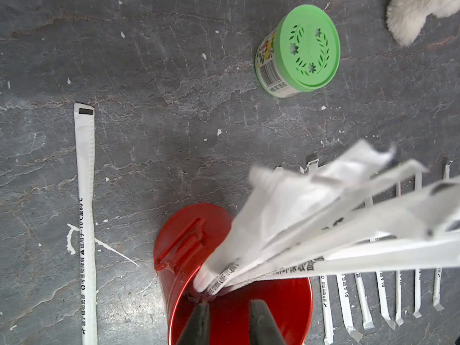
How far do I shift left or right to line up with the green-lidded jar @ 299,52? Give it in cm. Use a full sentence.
The lateral offset of the green-lidded jar @ 299,52 from the gripper fingertips is 6.2 centimetres right.
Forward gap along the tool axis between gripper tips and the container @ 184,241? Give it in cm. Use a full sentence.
Projected onto the approach axis, the distance from the fingertips to the container @ 184,241 comes to 6.3 centimetres.
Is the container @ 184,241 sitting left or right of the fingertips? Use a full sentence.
With respect to the fingers, the container @ 184,241 is located on the left.
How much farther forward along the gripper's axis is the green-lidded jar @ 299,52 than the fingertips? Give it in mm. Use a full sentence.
The approach-axis offset between the TCP and the green-lidded jar @ 299,52 is 180 millimetres.
